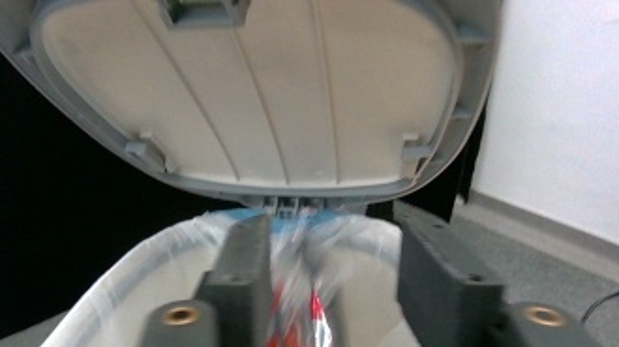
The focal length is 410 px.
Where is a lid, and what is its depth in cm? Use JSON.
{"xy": [271, 100], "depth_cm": 18.9}
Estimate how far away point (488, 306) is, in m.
0.07
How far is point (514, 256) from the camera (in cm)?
161.3
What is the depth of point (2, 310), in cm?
115.5
